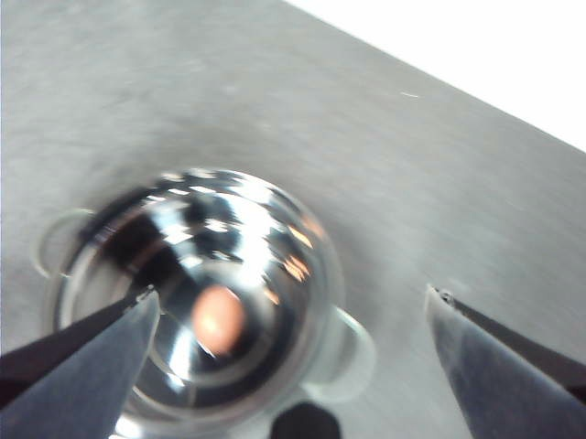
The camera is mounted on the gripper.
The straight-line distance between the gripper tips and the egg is 33 cm.
